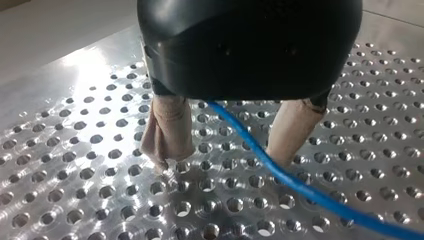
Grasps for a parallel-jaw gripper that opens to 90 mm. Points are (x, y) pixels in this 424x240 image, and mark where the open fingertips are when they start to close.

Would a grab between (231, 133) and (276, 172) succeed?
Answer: No

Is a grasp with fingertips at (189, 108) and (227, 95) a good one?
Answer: No

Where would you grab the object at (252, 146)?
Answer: [[225, 147], [264, 131]]

